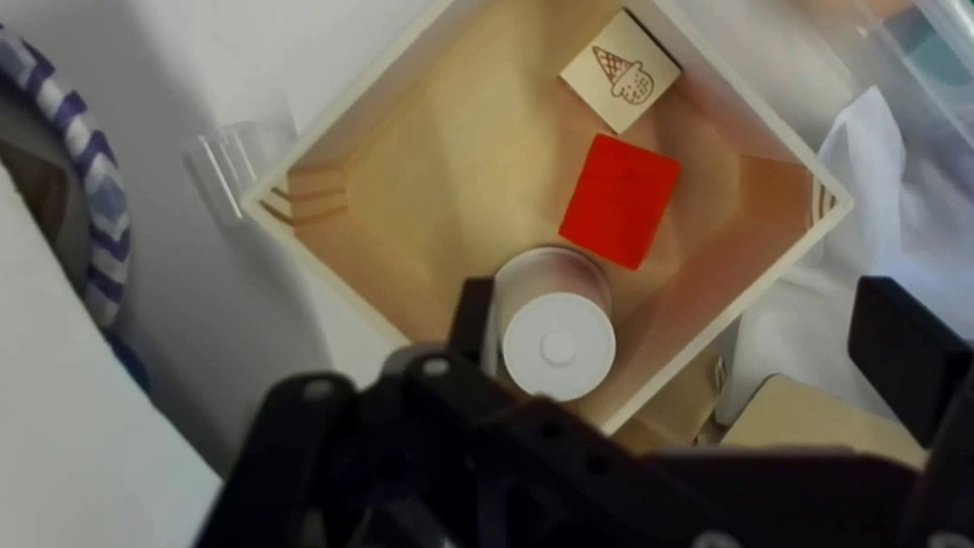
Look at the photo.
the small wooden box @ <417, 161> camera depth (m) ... 0.26
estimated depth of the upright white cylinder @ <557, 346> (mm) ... 219
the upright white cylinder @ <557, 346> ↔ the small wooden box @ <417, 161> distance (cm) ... 9
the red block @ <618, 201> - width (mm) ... 32
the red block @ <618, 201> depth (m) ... 0.23
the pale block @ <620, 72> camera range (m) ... 0.22
